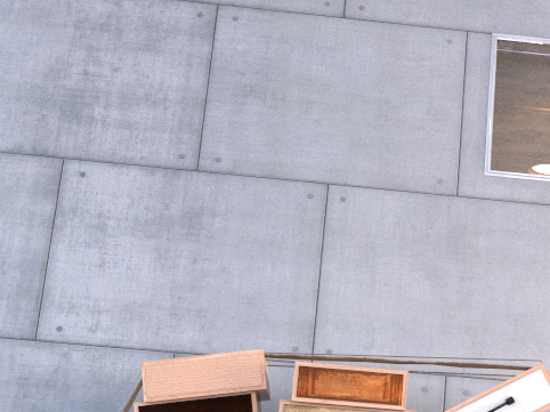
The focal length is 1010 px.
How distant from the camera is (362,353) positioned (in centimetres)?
371

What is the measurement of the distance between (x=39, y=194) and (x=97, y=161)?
0.81 feet

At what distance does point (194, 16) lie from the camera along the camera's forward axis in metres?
4.09

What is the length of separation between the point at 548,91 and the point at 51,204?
2.01m

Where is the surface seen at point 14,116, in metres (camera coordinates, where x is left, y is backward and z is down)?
(0.98, -3.99, -0.33)

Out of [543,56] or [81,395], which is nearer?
[81,395]

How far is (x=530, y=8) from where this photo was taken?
4079 mm

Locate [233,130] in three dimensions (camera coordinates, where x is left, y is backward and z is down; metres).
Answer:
(0.16, -3.96, -0.29)

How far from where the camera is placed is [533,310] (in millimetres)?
3739

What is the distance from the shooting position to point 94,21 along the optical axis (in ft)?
13.4

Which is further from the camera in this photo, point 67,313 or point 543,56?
point 543,56

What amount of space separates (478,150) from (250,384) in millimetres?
1477

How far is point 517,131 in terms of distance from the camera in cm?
405

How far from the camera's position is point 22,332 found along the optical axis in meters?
3.76

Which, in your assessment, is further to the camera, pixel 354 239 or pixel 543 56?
pixel 543 56

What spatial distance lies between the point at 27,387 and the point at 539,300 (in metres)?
1.90

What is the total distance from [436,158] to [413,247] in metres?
0.37

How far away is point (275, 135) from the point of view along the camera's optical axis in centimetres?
395

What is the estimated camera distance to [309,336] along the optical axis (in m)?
3.73

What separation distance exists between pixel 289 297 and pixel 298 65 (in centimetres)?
93

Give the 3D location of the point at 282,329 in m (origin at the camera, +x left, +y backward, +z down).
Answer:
(-0.03, -3.74, 0.46)
